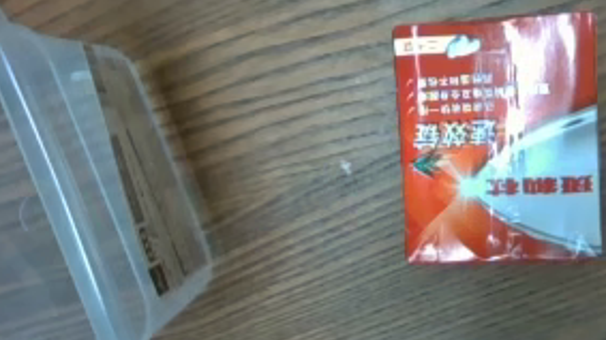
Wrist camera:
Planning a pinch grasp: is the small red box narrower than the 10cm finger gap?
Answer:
Yes.
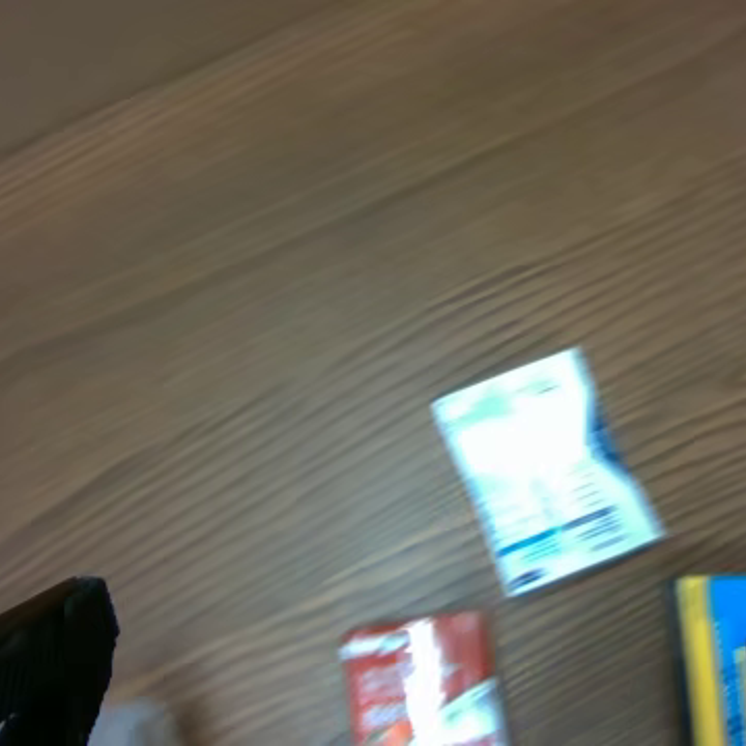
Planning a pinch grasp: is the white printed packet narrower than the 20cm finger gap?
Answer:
Yes.
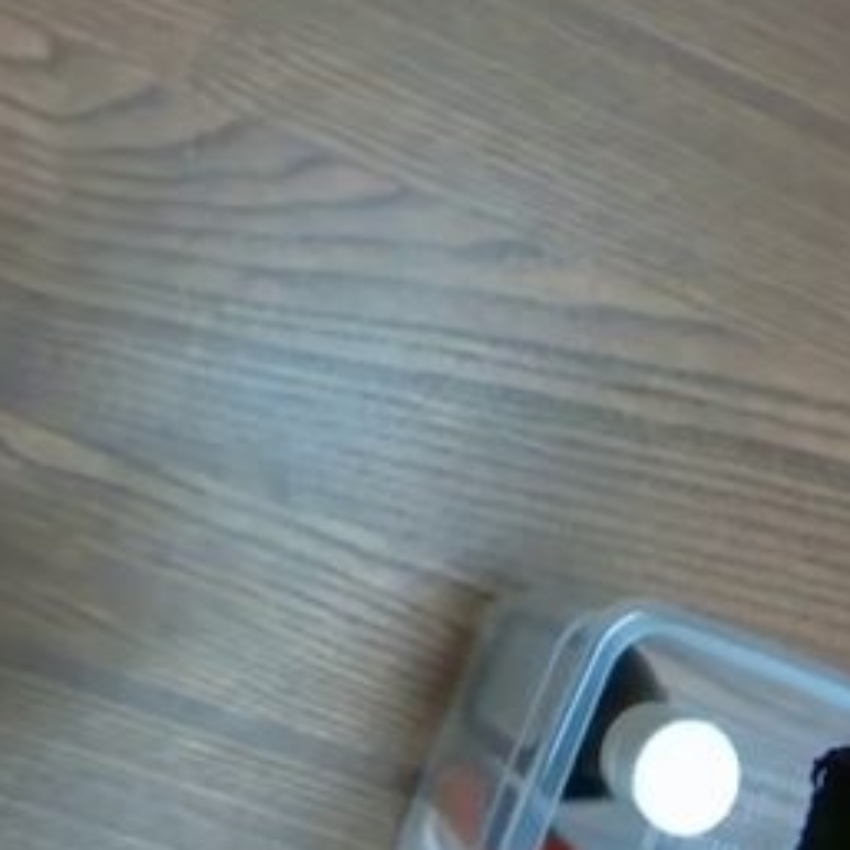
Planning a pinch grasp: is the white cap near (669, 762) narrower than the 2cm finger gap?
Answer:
No.
